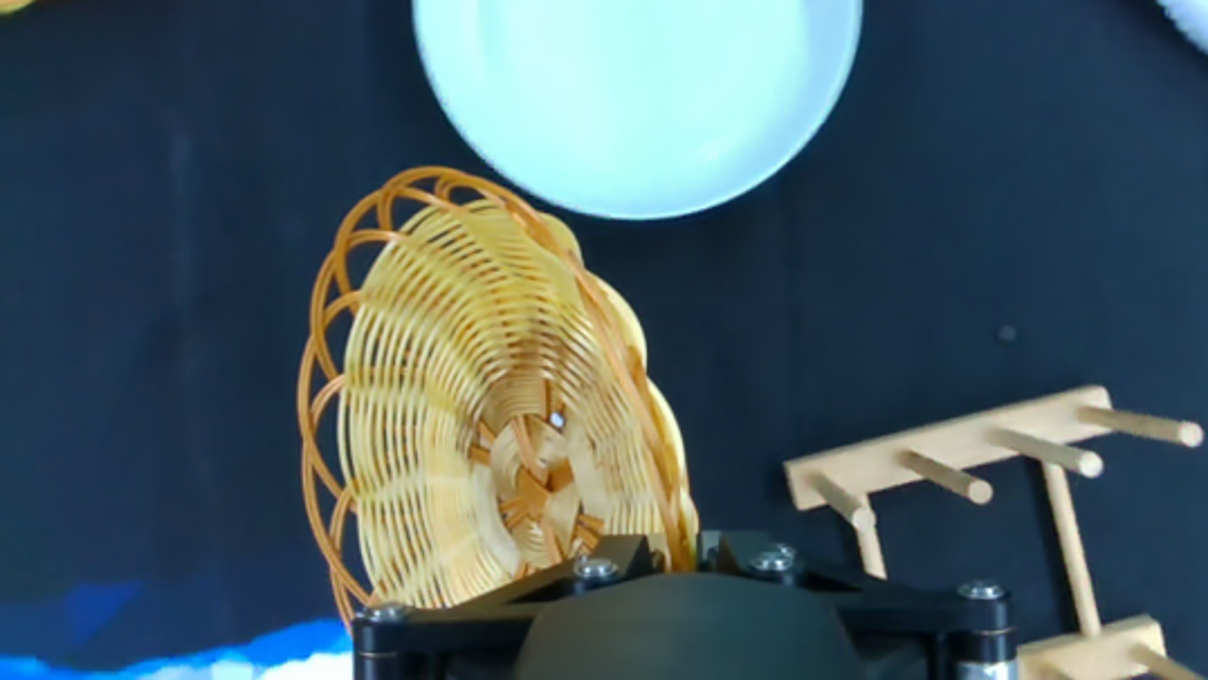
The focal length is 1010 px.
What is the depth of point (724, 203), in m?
0.485
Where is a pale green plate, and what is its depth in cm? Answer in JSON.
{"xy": [636, 30], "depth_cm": 47.7}
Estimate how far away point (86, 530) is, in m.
0.463
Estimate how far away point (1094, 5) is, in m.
0.497
